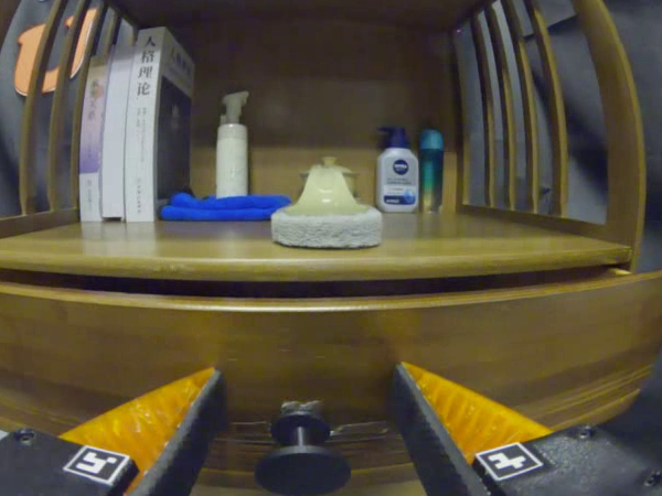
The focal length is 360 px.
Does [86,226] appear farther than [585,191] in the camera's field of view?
No

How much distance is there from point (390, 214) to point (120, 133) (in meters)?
0.355

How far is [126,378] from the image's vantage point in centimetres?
13.6

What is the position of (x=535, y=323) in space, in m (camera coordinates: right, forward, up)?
(0.101, 0.150, -0.043)

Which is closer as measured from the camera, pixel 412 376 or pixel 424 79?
pixel 412 376

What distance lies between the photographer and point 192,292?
0.560 ft

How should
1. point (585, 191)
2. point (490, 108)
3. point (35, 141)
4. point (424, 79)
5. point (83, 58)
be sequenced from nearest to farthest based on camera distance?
1. point (35, 141)
2. point (83, 58)
3. point (490, 108)
4. point (424, 79)
5. point (585, 191)

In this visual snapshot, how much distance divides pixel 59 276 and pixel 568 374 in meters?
0.305

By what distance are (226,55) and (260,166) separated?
8.54 inches

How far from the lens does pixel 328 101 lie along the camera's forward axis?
48.6cm

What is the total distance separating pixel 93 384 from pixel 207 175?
41.2cm

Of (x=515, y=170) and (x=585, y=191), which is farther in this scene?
(x=585, y=191)

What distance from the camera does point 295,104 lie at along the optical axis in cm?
48.1

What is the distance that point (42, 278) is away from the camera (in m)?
0.159

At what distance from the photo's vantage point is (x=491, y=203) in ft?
1.430

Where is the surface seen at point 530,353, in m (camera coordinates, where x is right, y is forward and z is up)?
(0.102, 0.153, -0.062)

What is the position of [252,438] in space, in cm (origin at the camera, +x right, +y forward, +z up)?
(-3.6, 14.6, -10.7)

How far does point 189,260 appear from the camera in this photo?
17.1 centimetres

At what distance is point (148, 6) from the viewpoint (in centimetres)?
34.5

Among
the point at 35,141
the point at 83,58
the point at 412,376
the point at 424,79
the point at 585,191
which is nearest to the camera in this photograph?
the point at 412,376

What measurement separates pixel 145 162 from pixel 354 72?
0.346 meters

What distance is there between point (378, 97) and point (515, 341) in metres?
0.464

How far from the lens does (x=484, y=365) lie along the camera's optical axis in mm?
151
